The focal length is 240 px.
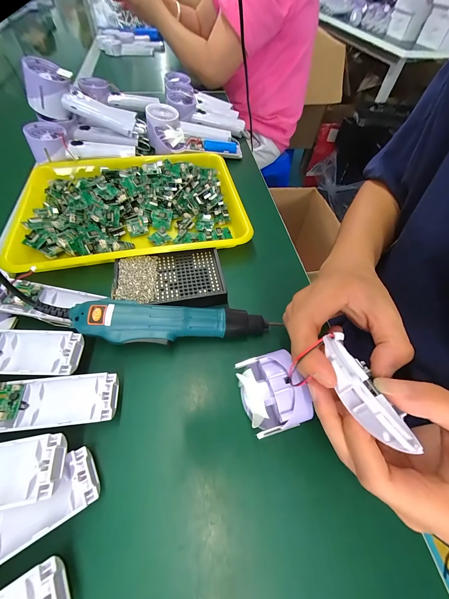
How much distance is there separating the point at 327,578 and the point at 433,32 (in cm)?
167.6

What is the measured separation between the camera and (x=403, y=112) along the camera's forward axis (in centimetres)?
112.4

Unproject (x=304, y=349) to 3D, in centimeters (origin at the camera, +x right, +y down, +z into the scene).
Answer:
(5.1, 3.2, 15.0)

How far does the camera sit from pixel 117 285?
11.42 inches

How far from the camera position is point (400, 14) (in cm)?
103.9

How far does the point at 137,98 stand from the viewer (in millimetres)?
548

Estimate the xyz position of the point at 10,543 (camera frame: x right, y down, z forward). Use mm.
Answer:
(-155, 177, 172)

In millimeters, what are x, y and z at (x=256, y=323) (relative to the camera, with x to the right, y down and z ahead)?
(37, 28, 274)

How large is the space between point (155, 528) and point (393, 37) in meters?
1.81

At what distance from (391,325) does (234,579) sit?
224 millimetres

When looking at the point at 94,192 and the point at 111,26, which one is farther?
the point at 111,26

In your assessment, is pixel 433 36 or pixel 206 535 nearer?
pixel 206 535

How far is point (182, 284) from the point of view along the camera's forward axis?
30.9 cm

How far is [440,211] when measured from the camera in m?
0.22

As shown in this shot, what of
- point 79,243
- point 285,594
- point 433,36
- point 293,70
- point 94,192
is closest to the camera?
point 285,594

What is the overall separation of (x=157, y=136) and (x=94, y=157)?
0.12m

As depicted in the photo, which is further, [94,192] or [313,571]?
[94,192]

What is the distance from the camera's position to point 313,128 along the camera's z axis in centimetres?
138.5

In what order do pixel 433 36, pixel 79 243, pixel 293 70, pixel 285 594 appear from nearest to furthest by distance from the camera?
pixel 285 594, pixel 79 243, pixel 293 70, pixel 433 36

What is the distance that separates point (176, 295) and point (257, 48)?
2.616 ft

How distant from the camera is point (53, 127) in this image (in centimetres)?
40.8

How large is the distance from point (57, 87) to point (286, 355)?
534mm

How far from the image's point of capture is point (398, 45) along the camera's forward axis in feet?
3.43
